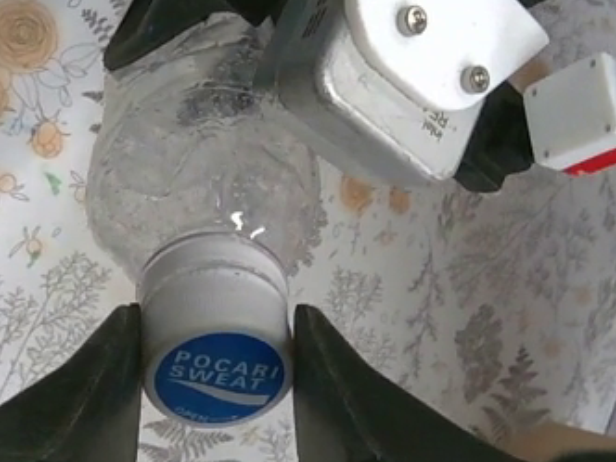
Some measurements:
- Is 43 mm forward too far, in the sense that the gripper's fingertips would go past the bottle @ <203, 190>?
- Yep.
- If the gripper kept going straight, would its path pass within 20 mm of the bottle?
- Yep.
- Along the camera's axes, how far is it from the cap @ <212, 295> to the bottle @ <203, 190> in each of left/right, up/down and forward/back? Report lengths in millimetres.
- Left by 3 mm, then up by 21 mm, then forward by 26 mm.
